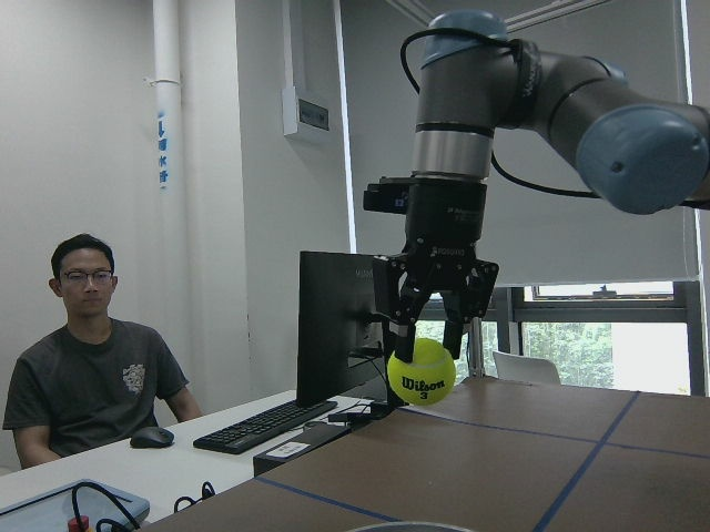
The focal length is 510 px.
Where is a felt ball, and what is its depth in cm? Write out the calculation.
Pixel: (423, 381)
Opposite edges: (394, 391), (450, 354)
Size in the image = √((450 - 394)² + (391 - 354)²) = 67 px
Real size ≈ 7.1 cm
Distance = focal length · real size / size in the image = 510 · 7.1 / 67 = 54.0 cm
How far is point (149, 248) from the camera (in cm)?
253.5
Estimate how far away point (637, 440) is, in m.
0.84
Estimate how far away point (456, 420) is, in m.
1.00
